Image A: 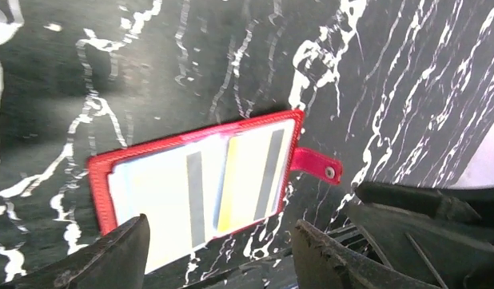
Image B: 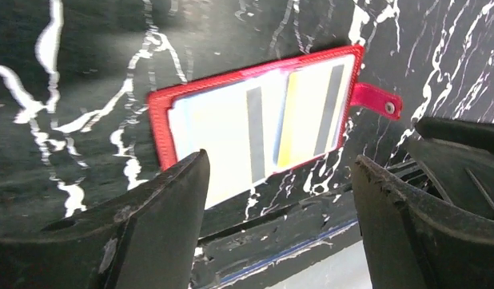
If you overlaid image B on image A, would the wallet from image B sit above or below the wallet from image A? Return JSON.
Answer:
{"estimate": "above"}
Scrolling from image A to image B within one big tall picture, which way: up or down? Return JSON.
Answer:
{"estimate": "down"}
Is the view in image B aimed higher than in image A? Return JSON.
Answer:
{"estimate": "no"}
